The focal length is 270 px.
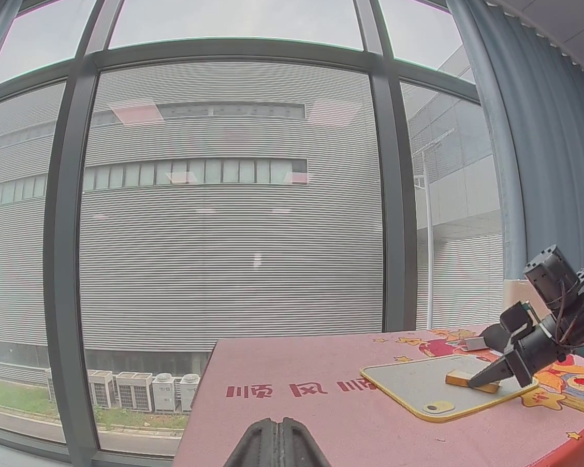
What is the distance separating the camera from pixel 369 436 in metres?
0.228

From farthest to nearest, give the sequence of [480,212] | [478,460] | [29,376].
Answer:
[480,212]
[29,376]
[478,460]

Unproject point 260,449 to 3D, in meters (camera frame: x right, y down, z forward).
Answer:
(-0.008, 0.061, 0.061)

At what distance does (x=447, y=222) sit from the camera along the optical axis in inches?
51.46

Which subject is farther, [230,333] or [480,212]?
[480,212]

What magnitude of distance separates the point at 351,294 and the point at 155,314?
2.895 ft

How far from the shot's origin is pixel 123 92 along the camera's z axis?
115.1cm

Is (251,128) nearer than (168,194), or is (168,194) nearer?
(168,194)

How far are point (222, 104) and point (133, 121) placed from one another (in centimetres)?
42.6

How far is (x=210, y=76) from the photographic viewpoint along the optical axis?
122.6 centimetres

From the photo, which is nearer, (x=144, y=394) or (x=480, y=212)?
(x=144, y=394)

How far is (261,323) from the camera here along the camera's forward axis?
1.111m

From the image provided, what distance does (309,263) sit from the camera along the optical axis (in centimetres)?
118.1

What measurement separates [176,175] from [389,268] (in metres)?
1.032

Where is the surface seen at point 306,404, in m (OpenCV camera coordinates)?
(0.022, 0.219, 0.303)

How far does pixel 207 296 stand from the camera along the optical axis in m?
1.089

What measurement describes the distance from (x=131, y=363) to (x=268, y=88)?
1.444 metres

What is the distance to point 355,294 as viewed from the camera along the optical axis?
1197 millimetres

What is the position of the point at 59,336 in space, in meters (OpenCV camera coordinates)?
(-0.937, 0.378, 0.799)

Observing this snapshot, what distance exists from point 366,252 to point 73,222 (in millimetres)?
1338

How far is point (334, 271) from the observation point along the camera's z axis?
1195 millimetres

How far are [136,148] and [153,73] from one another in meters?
0.419

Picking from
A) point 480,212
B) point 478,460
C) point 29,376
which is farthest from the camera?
point 480,212
